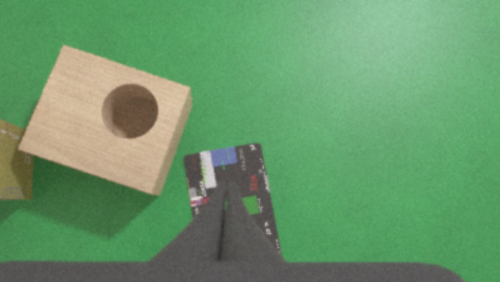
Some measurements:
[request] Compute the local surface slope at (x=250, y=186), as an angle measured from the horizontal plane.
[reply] 0°
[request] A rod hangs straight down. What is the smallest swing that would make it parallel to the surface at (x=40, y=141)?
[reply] 90°
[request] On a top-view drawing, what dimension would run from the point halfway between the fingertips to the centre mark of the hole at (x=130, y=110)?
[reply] 69 mm
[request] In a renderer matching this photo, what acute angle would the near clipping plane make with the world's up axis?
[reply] 81°
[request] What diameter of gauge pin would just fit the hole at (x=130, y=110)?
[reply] 32 mm
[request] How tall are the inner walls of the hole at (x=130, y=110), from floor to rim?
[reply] 37 mm
